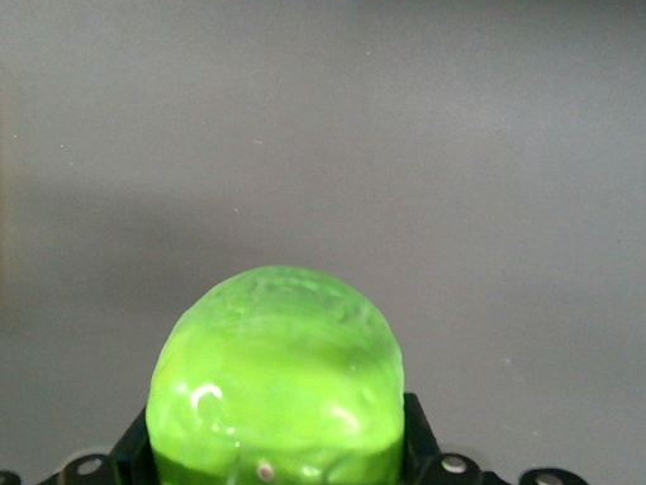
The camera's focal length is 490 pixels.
### Tell me if pixel [346, 134] is farther away than the apple at pixel [275, 398].
Yes.

### depth check: pixel [139, 210] vs pixel [179, 417], which is farther
Pixel [139, 210].

### what depth is pixel [530, 24] at
About 39.7 cm.

### what is distance of pixel [310, 136] to the camera
About 42.2 cm.

### Which one is closer to the lens, pixel [257, 470] or pixel [127, 362], in this image?
Pixel [257, 470].

### How much is the distance from the apple at pixel [275, 398] to pixel [310, 136]?
About 33.6 cm.

